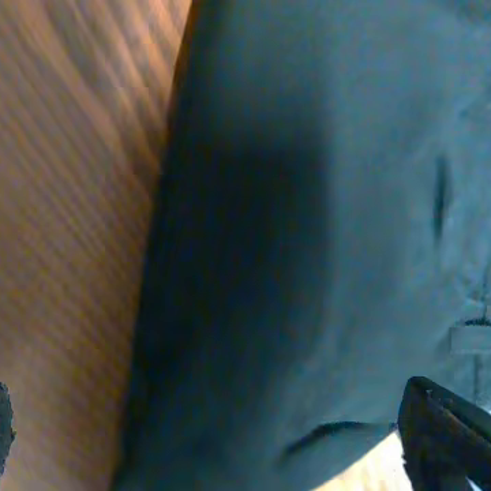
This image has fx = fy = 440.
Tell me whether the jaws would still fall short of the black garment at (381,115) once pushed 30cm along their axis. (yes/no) no
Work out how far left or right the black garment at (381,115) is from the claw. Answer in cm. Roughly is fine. 8cm right
